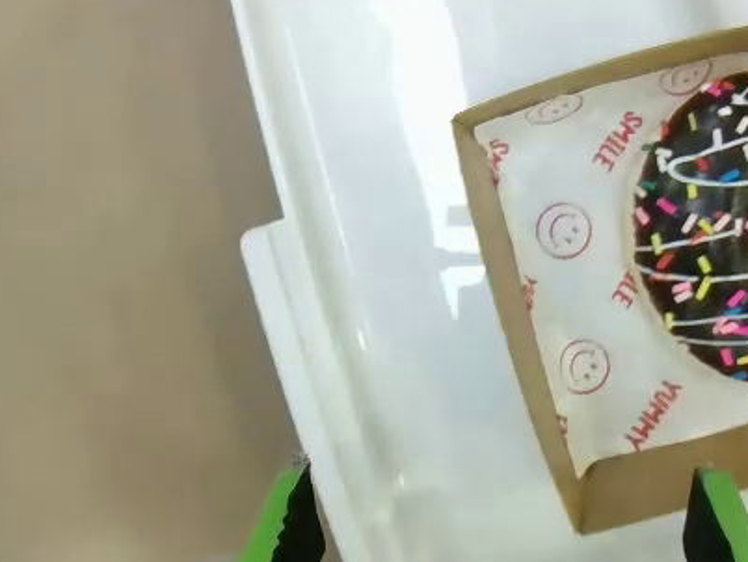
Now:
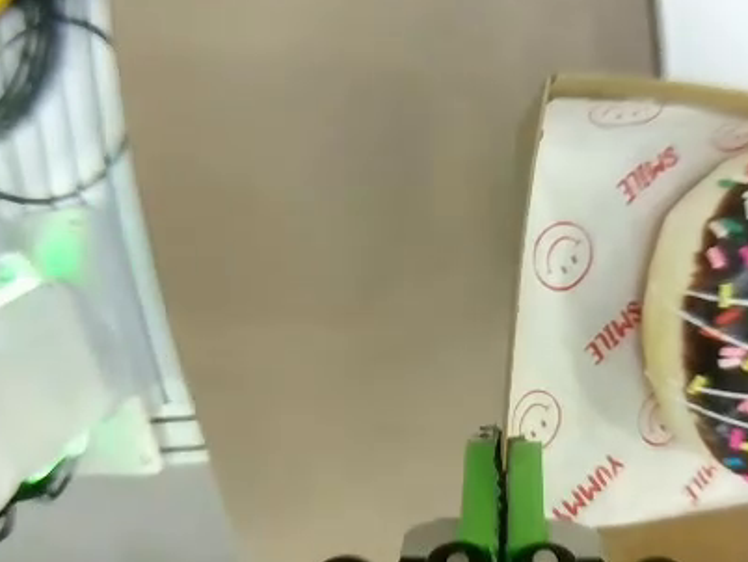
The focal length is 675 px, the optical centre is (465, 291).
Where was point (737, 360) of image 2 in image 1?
moved
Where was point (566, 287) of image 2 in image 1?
moved
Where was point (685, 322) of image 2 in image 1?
moved
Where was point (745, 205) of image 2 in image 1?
moved
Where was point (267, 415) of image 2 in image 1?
out of view
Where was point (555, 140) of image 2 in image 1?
moved
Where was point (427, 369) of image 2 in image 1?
[105, 536]
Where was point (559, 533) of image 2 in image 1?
on the gripper
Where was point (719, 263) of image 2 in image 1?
moved
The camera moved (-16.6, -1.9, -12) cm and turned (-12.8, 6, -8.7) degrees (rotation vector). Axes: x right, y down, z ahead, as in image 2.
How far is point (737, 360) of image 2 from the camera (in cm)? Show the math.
Match in image 1: it moved, so can't triangulate
Depth by eye ≈ 15.6 cm
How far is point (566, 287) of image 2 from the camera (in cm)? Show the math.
Match in image 1: it moved, so can't triangulate
Depth by eye ≈ 16.5 cm
